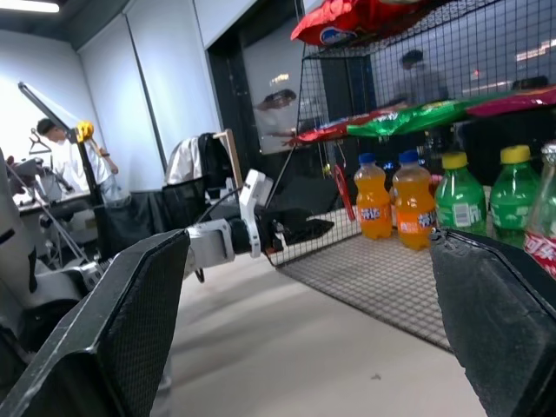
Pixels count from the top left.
What depth would a depth sensor at the camera report for the spot at (378, 365)? I need it in inches. Leave out the unit. -> 12.6
How far does the spot at (126, 287) lie from the point of view of this shot? I need it in inches. Leave out the unit. -> 2.7
How far away from the viewer does the spot at (344, 232) sit? I need it in inches. Leave out the unit. -> 27.8
The spot at (543, 251) nearer to the lens than the spot at (475, 314)? (Y/N) -> N
How much greater is the camera distance to the spot at (221, 340) than to the spot at (314, 393)? I need it in inches. Leave out the unit. -> 4.4
What's the 3D distance the spot at (314, 393) to the spot at (344, 232)? I need it in inches. Leave out the unit. -> 17.0
